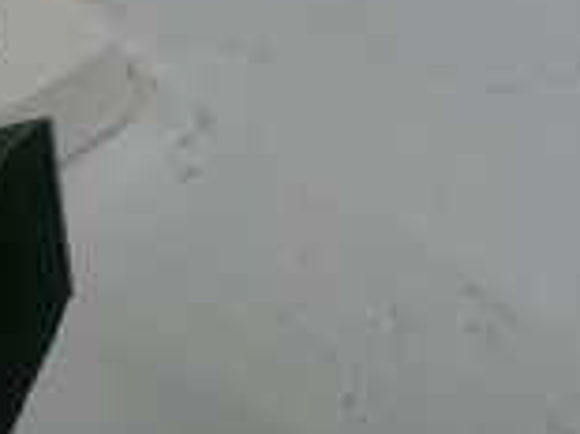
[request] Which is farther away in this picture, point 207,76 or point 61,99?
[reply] Point 207,76.
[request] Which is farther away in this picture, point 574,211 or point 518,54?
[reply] Point 518,54.
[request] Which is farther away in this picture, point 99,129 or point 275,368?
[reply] Point 99,129.
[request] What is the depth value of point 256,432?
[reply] ~184 millimetres.
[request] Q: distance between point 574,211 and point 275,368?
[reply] ~90 millimetres.
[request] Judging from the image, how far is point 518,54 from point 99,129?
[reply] ~129 millimetres.
